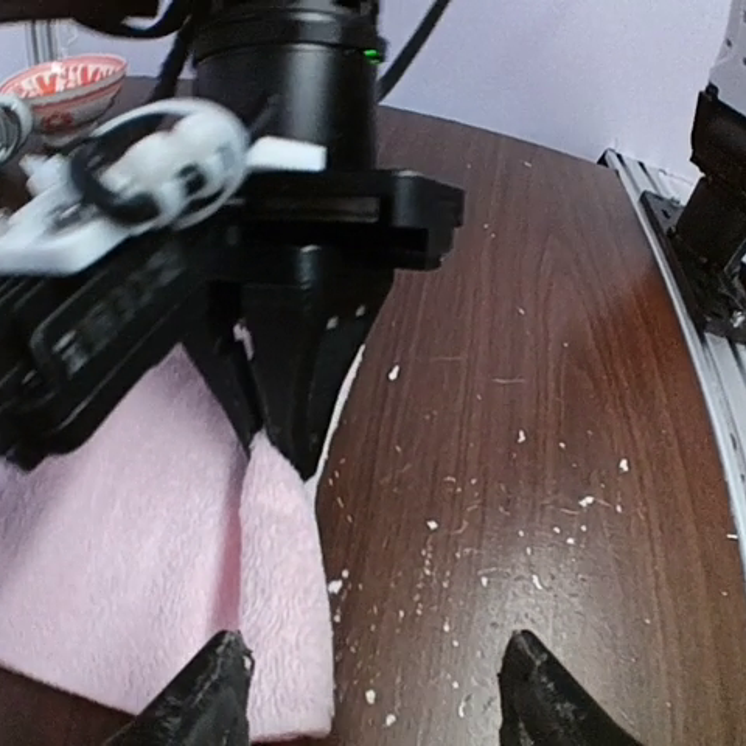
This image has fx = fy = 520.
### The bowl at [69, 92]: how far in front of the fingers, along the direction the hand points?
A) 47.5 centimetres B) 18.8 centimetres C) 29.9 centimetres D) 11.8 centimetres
C) 29.9 centimetres

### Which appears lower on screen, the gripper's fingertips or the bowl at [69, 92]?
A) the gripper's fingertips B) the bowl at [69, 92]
A) the gripper's fingertips

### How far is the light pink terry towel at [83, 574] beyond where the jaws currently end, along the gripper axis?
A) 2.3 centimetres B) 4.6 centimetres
B) 4.6 centimetres

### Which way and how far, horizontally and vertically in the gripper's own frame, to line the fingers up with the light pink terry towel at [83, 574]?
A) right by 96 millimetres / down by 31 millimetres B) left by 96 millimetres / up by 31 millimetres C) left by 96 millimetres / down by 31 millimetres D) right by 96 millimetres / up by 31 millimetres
C) left by 96 millimetres / down by 31 millimetres

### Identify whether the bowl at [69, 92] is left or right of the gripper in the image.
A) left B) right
A) left

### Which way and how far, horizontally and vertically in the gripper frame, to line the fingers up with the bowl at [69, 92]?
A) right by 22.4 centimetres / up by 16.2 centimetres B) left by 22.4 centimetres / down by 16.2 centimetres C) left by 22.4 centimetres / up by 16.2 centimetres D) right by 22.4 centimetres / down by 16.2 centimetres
C) left by 22.4 centimetres / up by 16.2 centimetres

